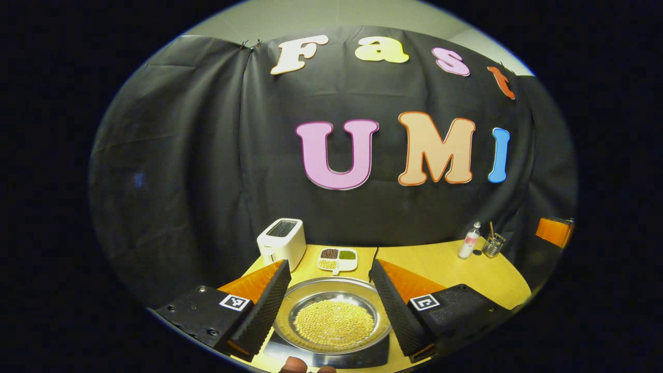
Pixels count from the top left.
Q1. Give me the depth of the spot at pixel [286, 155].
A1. 64.6 centimetres

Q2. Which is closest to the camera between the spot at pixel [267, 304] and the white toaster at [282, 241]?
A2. the spot at pixel [267, 304]

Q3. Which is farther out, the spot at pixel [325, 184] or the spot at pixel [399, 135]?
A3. the spot at pixel [325, 184]

